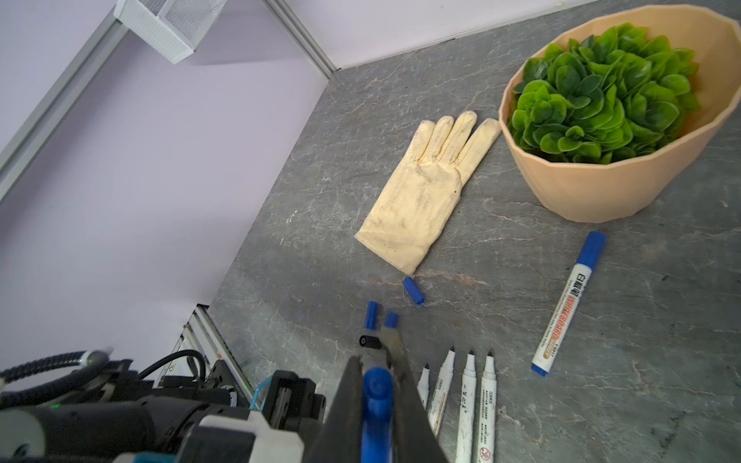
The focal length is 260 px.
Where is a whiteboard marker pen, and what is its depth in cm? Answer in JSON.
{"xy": [585, 264], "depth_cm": 24.3}
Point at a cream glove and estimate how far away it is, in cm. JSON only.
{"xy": [400, 230], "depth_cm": 39.0}
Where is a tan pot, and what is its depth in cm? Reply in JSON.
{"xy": [595, 193], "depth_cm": 19.9}
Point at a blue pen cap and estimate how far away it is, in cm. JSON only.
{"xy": [371, 304], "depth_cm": 36.3}
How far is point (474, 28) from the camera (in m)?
0.485
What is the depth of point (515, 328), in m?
0.265
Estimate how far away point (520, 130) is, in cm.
23.1
